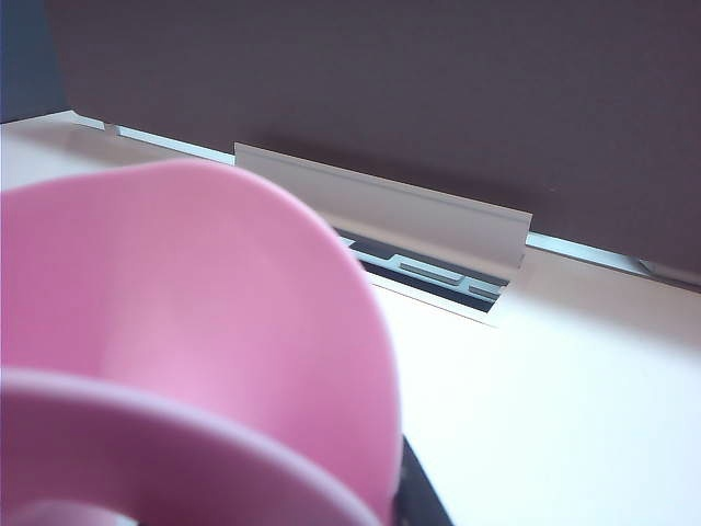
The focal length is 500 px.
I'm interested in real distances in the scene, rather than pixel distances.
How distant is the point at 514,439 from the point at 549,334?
120 millimetres

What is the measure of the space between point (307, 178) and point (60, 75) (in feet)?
1.814

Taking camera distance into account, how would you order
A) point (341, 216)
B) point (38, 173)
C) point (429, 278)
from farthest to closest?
1. point (38, 173)
2. point (341, 216)
3. point (429, 278)

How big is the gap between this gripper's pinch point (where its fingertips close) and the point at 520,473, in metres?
0.226

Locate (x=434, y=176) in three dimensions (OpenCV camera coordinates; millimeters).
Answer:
(84, -91, 539)

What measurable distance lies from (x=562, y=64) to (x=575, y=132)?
59mm

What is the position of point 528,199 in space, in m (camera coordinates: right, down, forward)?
(0.170, -0.061, 0.495)

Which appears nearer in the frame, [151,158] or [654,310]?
[654,310]

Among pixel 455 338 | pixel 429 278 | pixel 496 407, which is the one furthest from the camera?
pixel 429 278

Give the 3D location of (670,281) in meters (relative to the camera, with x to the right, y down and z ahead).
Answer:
(0.294, 0.018, 0.469)

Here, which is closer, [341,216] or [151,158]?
[341,216]

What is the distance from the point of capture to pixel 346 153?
23.11 inches

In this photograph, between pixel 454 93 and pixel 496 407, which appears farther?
pixel 454 93

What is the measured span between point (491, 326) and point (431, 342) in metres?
0.056

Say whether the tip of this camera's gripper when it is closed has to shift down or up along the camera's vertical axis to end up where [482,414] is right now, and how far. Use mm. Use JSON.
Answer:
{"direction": "down", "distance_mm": 61}

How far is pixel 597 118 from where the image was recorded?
16.91 inches

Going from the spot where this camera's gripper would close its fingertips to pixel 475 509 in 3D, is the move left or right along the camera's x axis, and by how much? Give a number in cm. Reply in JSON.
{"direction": "right", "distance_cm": 7.1}

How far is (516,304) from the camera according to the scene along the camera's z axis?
432 mm

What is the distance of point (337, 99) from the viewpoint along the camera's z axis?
1.836 feet

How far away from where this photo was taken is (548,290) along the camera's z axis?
45.1cm

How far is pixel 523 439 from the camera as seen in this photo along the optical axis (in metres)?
0.301

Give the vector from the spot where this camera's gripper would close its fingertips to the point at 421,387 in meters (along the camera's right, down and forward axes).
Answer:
(0.053, 0.048, 0.243)

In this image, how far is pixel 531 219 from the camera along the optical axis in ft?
1.569

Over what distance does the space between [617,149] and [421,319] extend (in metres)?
0.225

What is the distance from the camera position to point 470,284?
46.0cm

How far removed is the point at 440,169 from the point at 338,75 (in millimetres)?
152

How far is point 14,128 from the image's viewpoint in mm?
868
